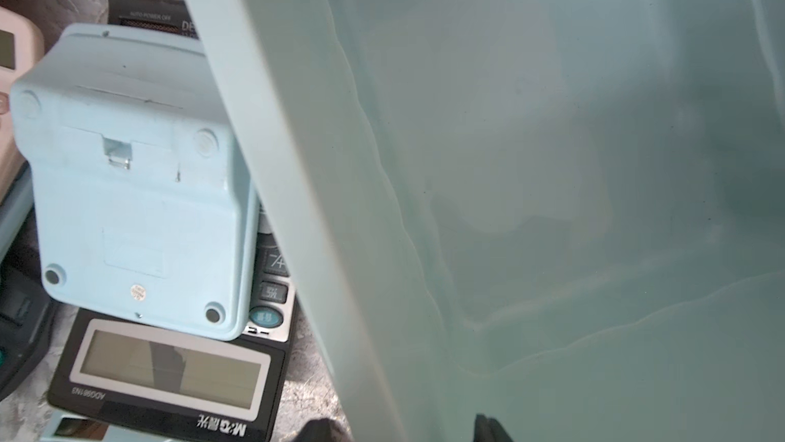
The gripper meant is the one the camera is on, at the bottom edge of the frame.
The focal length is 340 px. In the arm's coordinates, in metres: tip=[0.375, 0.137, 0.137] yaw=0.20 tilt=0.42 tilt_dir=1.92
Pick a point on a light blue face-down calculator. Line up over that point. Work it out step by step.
Light blue face-down calculator: at (146, 199)
Going straight down, the gripper lands at: (406, 436)
Offset right in the image ≈ -0.136 m
Offset up in the image ≈ 0.065 m
Image right, in the arm's axes = (cos(yaw), sin(yaw)) = (cos(0.20), sin(0.20)) = (0.980, 0.199)
Image up, in the arm's axes = (-sin(yaw), cos(yaw)) = (-0.199, 0.980)
Move = offset right × image right + offset up × image up = -0.136 × (0.980, 0.199) + 0.065 × (-0.199, 0.980) = (-0.146, 0.037) m
Target = tip + move = (0.375, 0.137) + (-0.146, 0.037) = (0.229, 0.174) m
Length of the move = √((-0.146)² + 0.037²) = 0.151 m
Already lined up (within 0.02 m)? 0.151 ≥ 0.02, so no
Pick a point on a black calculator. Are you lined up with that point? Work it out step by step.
Black calculator: at (23, 316)
Going straight down, the gripper lands at: (406, 436)
Offset right in the image ≈ -0.258 m
Offset up in the image ≈ -0.004 m
Image right, in the arm's axes = (cos(yaw), sin(yaw)) = (cos(0.20), sin(0.20)) = (0.980, 0.199)
Image up, in the arm's axes = (-sin(yaw), cos(yaw)) = (-0.199, 0.980)
Move = offset right × image right + offset up × image up = -0.258 × (0.980, 0.199) + (-0.004) × (-0.199, 0.980) = (-0.252, -0.055) m
Target = tip + move = (0.375, 0.137) + (-0.252, -0.055) = (0.123, 0.082) m
Length of the move = √((-0.252)² + (-0.055)²) = 0.258 m
Lined up (within 0.02 m)? 0.258 ≥ 0.02, so no
